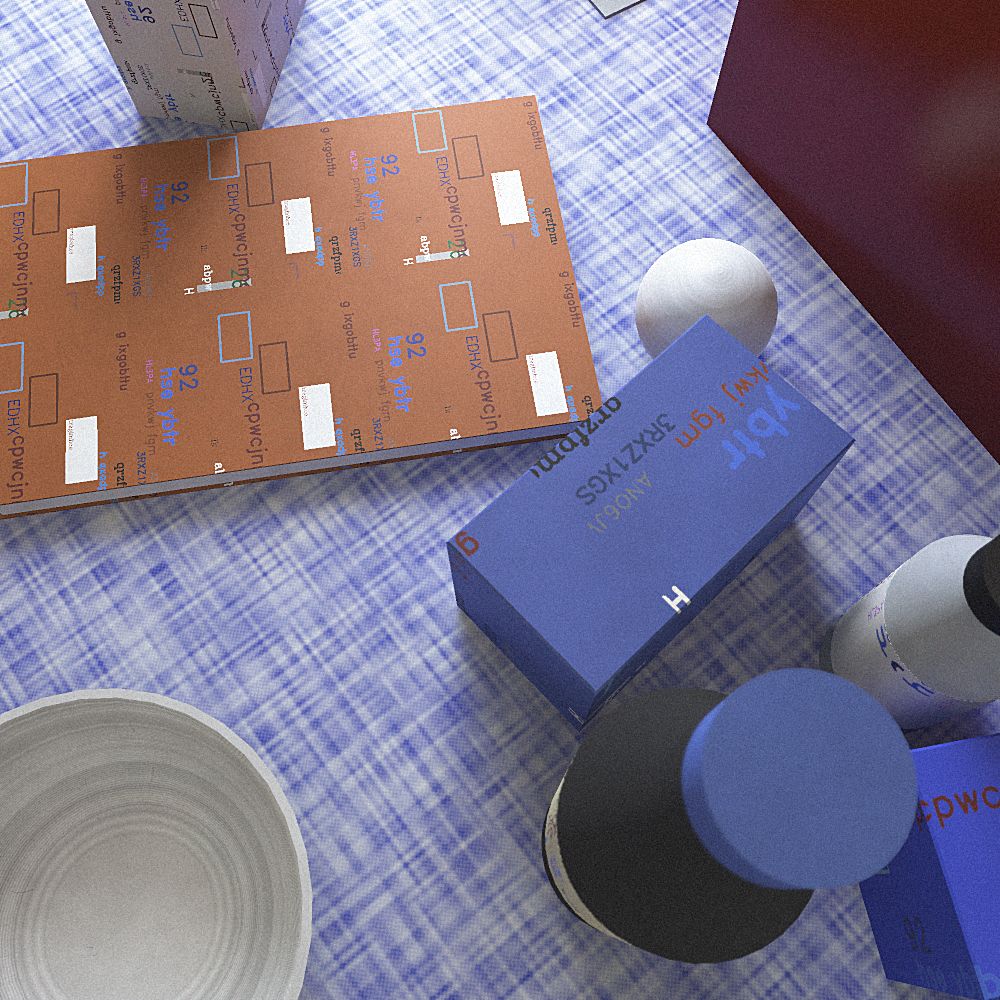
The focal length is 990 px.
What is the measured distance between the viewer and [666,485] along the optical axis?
0.322 meters

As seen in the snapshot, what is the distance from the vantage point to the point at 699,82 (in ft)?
1.581

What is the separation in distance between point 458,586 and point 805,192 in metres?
0.234

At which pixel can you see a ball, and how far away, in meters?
[708,290], 0.374 meters

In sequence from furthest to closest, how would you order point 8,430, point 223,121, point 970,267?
point 223,121, point 8,430, point 970,267

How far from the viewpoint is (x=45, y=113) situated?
18.79 inches

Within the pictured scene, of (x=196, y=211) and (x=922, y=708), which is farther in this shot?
(x=196, y=211)

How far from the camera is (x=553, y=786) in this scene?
1.185 ft

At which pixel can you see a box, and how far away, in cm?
(641, 517), 31.8 cm

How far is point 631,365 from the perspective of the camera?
42.5 centimetres

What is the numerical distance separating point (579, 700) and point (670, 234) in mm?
230

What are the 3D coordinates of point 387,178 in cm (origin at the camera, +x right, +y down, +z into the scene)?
(-5.0, -14.4, 44.4)

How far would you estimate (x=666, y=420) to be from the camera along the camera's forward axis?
330mm

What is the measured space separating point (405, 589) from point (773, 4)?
0.892ft

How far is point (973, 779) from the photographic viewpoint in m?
0.288

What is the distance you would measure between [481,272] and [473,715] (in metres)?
0.187

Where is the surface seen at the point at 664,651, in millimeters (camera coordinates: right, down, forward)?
(63, 58, 379)

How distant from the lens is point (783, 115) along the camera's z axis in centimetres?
41.8

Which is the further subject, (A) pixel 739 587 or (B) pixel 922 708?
(A) pixel 739 587
